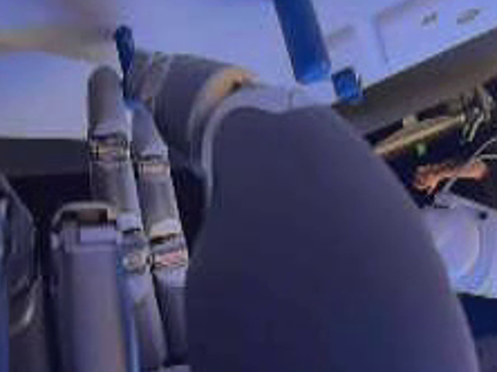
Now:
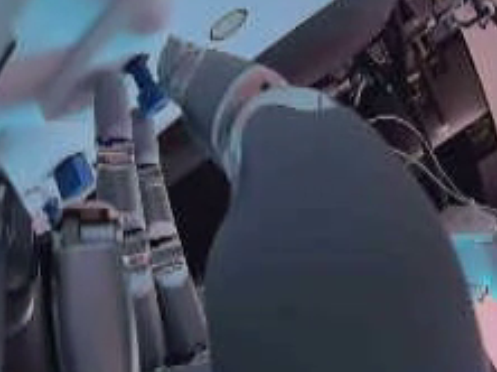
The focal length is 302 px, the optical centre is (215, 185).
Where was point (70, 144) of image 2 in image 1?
[358, 60]
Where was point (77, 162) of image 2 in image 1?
[355, 75]
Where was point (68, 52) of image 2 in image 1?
out of view
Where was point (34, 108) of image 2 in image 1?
[378, 21]
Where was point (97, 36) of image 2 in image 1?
out of view
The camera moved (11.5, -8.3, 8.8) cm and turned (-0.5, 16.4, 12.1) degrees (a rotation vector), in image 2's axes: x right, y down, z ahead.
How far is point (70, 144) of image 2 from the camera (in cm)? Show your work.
Same point in image 1: (358, 60)
Lens distortion: too large to triangulate
Depth ~ 16.3 cm
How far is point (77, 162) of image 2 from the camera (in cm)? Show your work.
Same point in image 1: (355, 75)
Lens distortion: too large to triangulate
Depth ~ 17.3 cm
